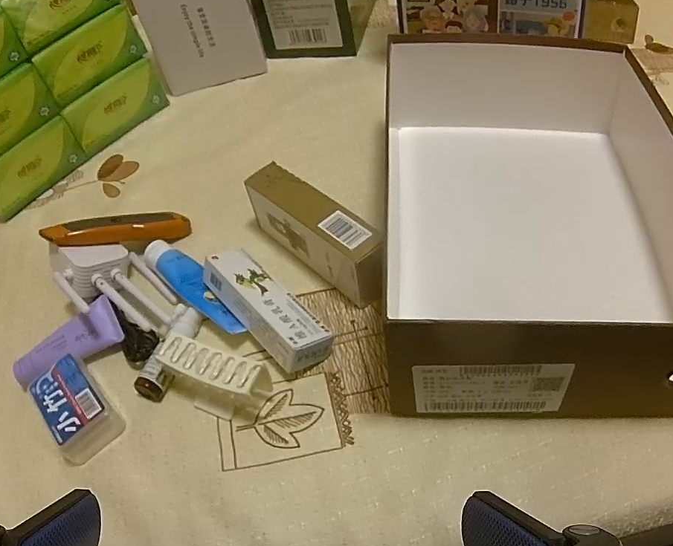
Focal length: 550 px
Does the surface at [370, 336] appear closer to the camera than the surface at [266, 521] in this picture? -> No.
In this image, which is closer: the orange utility knife near [116, 229] or the brown box near [557, 380]? Use a full sentence. -> Between the orange utility knife near [116, 229] and the brown box near [557, 380], the one more in the foreground is the brown box.
Give me the depth of the surface at [454, 116]. No need to be exact. Tell me briefly. -> The surface at [454, 116] is at a depth of 580 millimetres.
Depth reading at the lilac tube near [68, 343]? No need to be exact. Use a full sentence. -> The lilac tube near [68, 343] has a depth from the camera of 441 millimetres.
i need the depth for the white ribbed tray near [213, 373]
No need to be exact. Use a full sentence. -> The white ribbed tray near [213, 373] is at a depth of 384 millimetres.
Quick one: depth of the surface at [70, 99]? No need to be exact. Use a full sentence. -> Seen from the camera, the surface at [70, 99] lies at a depth of 598 millimetres.
Please give distance of the orange utility knife near [116, 229] from the brown box near [557, 380]. No need to be exact. Use a full sentence. -> The brown box near [557, 380] lies at a distance from the orange utility knife near [116, 229] of about 403 millimetres.
Distance from camera: which is greater, the surface at [70, 405] or the surface at [24, 223]? Use a full sentence. -> When the surface at [70, 405] and the surface at [24, 223] are compared by camera distance, the farther is the surface at [24, 223].
